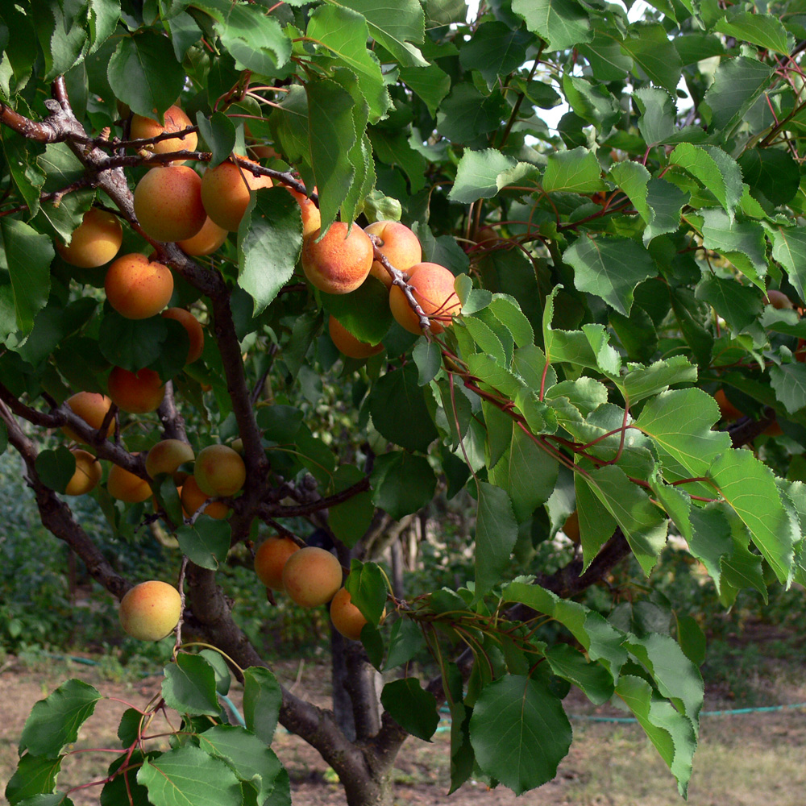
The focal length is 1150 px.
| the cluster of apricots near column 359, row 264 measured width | 0.102 m |
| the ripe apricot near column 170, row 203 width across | 0.046 m |
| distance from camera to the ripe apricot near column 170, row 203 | 0.699 m |
